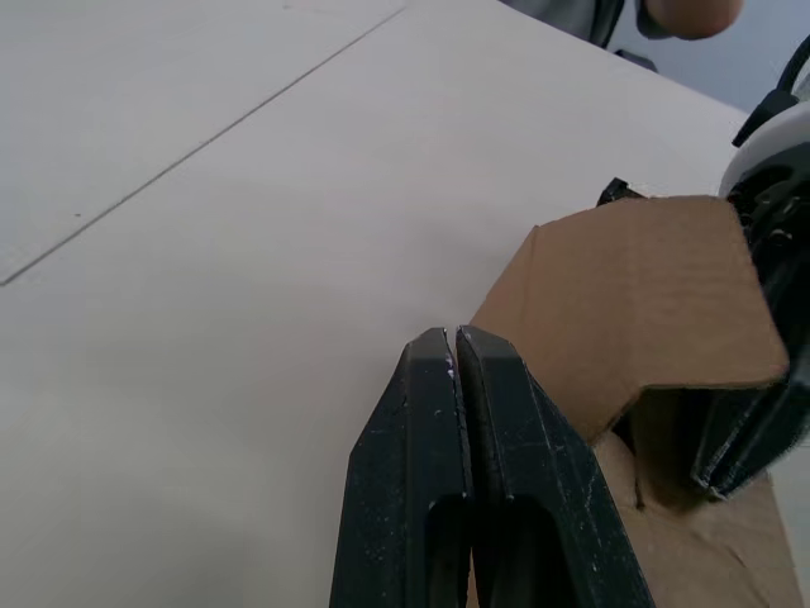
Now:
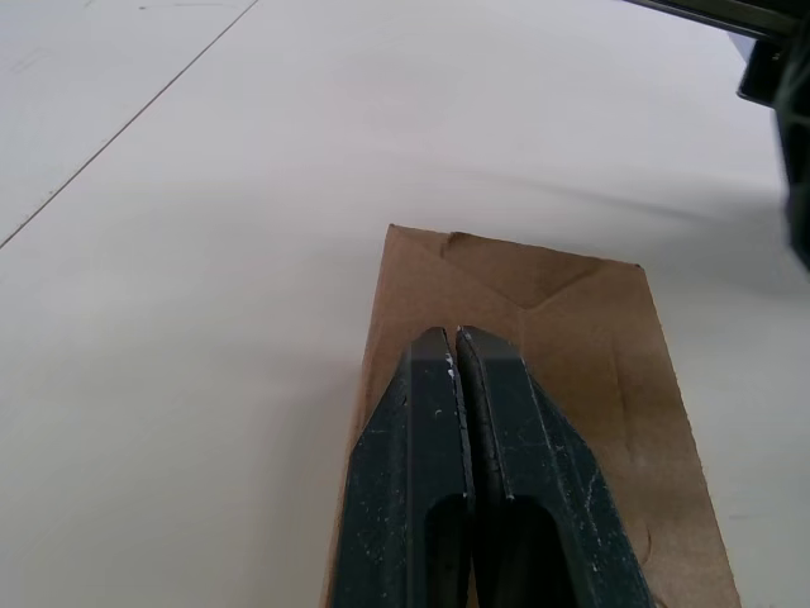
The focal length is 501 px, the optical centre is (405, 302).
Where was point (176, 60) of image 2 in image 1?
[304, 51]
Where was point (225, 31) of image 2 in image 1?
[350, 35]
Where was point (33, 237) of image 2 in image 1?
[164, 176]
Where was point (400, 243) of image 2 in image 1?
[527, 251]
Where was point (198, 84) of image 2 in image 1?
[321, 77]
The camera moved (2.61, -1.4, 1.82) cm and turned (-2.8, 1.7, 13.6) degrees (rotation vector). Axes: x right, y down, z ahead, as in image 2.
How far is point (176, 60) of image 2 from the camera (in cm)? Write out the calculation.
Same point in image 1: (304, 51)
Lens distortion: small
Corrected for the turn = (304, 51) rotated by (2.8, -1.7, -13.6) degrees = (225, 52)
Shift in x = 225 - 176 = 49 px
Pixels from centre = 225 - 405 = -180 px
Depth = (focal length × move right - pixels from centre × move ahead) / shift = (501 × 2.61 - (-180) × 1.82) / 49 = (1307.61 - (-327.6)) / 49 = 1635.21 / 49 = 33.4 cm
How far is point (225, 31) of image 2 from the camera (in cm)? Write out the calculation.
Same point in image 1: (350, 35)
Lens distortion: small
Corrected for the turn = (350, 35) rotated by (2.8, -1.7, -13.6) degrees = (267, 24)
Shift in x = 267 - 225 = 42 px
Pixels from centre = 267 - 405 = -138 px
Depth = (focal length × move right - pixels from centre × move ahead) / shift = (501 × 2.61 - (-138) × 1.82) / 42 = (1307.61 - (-251.16)) / 42 = 1558.77 / 42 = 37.1 cm
